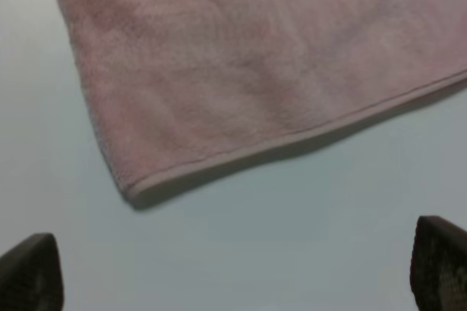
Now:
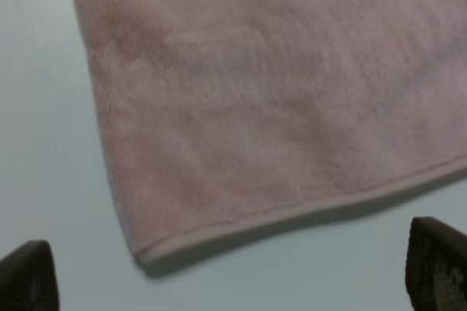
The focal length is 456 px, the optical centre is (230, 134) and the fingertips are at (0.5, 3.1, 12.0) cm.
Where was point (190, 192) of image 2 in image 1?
[165, 138]
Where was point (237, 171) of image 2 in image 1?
[203, 120]
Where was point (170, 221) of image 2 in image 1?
[150, 161]
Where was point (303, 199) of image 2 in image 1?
[259, 140]
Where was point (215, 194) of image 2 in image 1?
[186, 139]
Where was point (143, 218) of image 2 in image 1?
[127, 160]
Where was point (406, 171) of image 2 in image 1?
[342, 113]
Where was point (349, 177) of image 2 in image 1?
[296, 119]
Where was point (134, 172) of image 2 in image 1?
[116, 124]
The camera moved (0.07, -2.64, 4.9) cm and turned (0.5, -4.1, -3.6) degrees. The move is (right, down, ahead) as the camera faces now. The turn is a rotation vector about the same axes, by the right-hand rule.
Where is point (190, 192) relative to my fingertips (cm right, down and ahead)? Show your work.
Same point in image 1: (165, 138)
Lens distortion: small
Corrected for the turn = (165, 138) rotated by (-0.5, 4.1, 3.6) degrees = (198, 139)
Disparity in y = 139 - 192 = -53 px
Pixels from centre = 139 - 134 = 5 px
Depth = (focal length * move down - pixels from centre * move ahead) / disparity = (456 * (-2.64) - 5 * 4.9) / (-53) = (-1203.84 - 24.5) / (-53) = -1228.34 / (-53) = 23.2 cm
Right of the camera = (x - centre x) * depth / focal length = (190 - 230) * 23.2 / 456 = -2.0 cm
Down from the camera = (y - centre y) * depth / focal length = (192 - 134) * 23.2 / 456 = 3.0 cm
From the fingertips = (right, down, depth) - fingertips = (-2.0, 3.0, 23.2) - (0.5, 3.1, 12.0) = (-2.5, -0.1, 11.2) cm
Between the fingers? no
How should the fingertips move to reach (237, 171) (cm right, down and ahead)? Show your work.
Same point in image 1: (203, 120)
Lens distortion: small
Corrected for the turn = (203, 120) rotated by (-0.5, 4.1, 3.6) degrees = (236, 123)
Disparity in y = 123 - 171 = -48 px
Pixels from centre = 123 - 134 = -11 px
Depth = (focal length * move down - pixels from centre * move ahead) / disparity = (456 * (-2.64) - (-11) * 4.9) / (-48) = (-1203.84 - (-53.9)) / (-48) = -1149.94 / (-48) = 24.0 cm
Right of the camera = (x - centre x) * depth / focal length = (237 - 230) * 24.0 / 456 = 0.4 cm
Down from the camera = (y - centre y) * depth / focal length = (171 - 134) * 24.0 / 456 = 1.9 cm
From the fingertips = (right, down, depth) - fingertips = (0.4, 1.9, 24.0) - (0.5, 3.1, 12.0) = (-0.1, -1.2, 12.0) cm
Between the fingers? no
